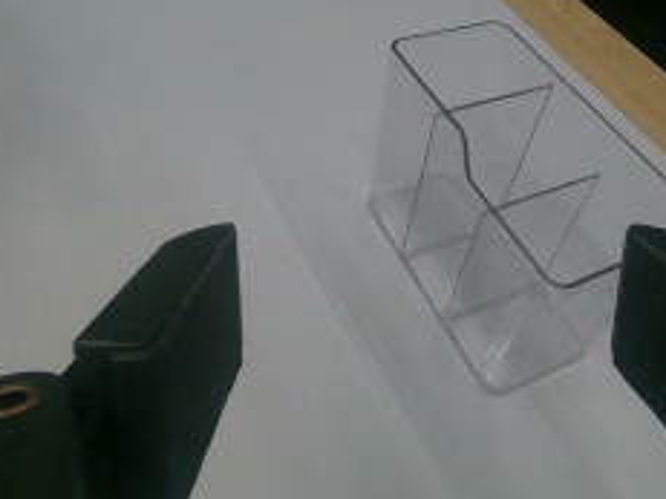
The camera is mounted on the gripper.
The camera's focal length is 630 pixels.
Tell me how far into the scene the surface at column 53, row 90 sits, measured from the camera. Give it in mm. 376 mm.
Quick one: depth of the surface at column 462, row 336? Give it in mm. 286 mm.
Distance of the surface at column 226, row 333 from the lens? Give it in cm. 9.1 cm.
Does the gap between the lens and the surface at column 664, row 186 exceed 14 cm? Yes.
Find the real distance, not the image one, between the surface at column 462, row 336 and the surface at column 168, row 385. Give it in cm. 23.2 cm.
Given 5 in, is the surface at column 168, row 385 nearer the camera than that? Yes.
